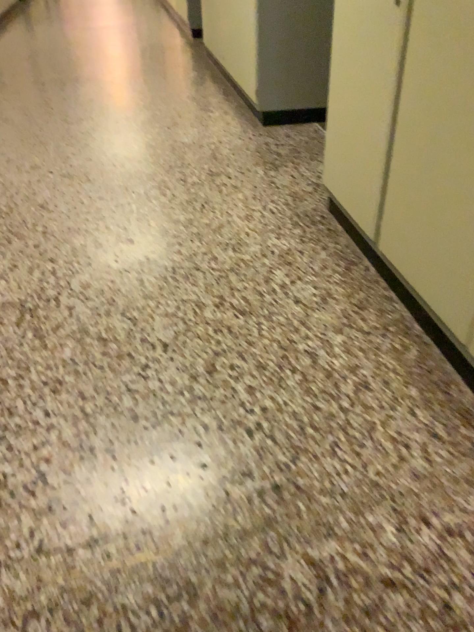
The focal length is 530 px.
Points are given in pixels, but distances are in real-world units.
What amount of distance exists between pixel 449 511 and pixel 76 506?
0.94 m

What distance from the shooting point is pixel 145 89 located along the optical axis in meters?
4.84

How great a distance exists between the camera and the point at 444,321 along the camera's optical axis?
5.35ft

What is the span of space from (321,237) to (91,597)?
1734mm

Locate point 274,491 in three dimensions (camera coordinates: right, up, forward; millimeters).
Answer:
(98, -471, 1358)

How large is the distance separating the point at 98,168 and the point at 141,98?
1.60 meters

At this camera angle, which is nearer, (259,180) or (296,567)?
(296,567)

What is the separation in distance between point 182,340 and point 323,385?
524mm

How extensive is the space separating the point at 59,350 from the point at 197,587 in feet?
3.24

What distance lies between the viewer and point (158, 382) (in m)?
1.70

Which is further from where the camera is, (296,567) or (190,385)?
(190,385)

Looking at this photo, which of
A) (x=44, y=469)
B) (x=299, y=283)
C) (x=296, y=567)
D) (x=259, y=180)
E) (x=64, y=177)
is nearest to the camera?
(x=296, y=567)

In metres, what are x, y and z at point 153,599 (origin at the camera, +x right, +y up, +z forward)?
(-0.18, -0.64, 1.16)

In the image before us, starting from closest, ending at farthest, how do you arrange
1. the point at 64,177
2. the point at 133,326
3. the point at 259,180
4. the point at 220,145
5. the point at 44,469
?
the point at 44,469 → the point at 133,326 → the point at 259,180 → the point at 64,177 → the point at 220,145

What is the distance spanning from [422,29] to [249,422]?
1235 millimetres

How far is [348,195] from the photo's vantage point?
2.21 m

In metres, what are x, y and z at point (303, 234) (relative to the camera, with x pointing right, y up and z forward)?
(0.31, 0.35, 2.44)

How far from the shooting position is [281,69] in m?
3.47

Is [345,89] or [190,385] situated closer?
[190,385]

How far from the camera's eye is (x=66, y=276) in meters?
2.26

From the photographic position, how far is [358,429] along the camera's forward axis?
59.5 inches

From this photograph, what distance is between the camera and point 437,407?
5.14ft

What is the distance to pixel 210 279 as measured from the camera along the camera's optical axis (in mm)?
2180
